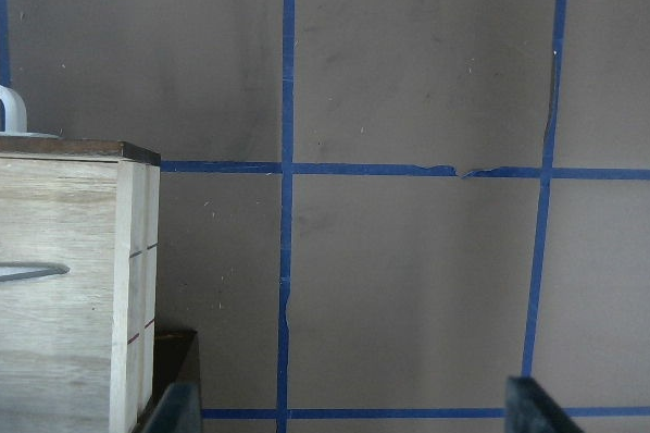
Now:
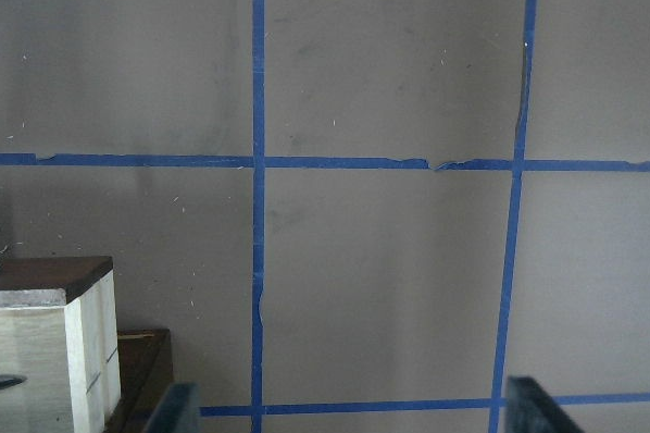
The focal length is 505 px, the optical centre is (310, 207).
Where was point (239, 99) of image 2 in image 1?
[269, 107]
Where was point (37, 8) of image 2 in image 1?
[76, 18]
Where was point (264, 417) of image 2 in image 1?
[289, 421]
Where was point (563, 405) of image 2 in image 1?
[591, 416]
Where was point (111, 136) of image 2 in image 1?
[144, 142]
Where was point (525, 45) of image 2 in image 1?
[554, 53]
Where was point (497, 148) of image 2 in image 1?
[525, 156]
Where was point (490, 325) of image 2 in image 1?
[517, 334]
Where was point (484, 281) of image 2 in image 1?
[511, 289]
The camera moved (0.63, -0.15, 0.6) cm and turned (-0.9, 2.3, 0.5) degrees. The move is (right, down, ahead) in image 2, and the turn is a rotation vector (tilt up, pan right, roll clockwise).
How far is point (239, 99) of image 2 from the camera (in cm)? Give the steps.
Match in image 1: (269, 107)
Lens distortion: small
Corrected for the turn = (269, 107) rotated by (0.9, -2.3, -0.5) degrees = (247, 99)
Disparity in x = 247 - 239 = 8 px, too small to triangulate
Estimated depth ≈ 43.4 cm
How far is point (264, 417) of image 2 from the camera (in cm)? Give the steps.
Match in image 1: (289, 421)
Lens distortion: small
Corrected for the turn = (289, 421) rotated by (0.9, -2.3, -0.5) degrees = (271, 412)
Disparity in x = 271 - 264 = 7 px, too small to triangulate
Estimated depth ≈ 48.8 cm
